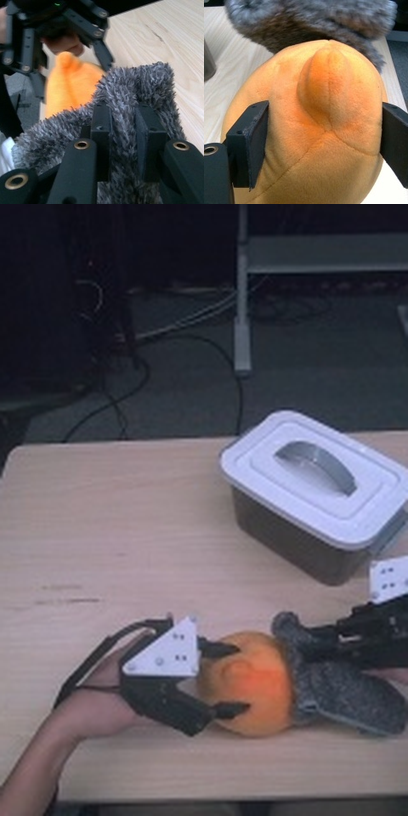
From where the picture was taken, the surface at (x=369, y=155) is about 82 mm away.
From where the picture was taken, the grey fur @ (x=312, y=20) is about 118 mm away.
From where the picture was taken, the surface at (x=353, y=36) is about 125 mm away.
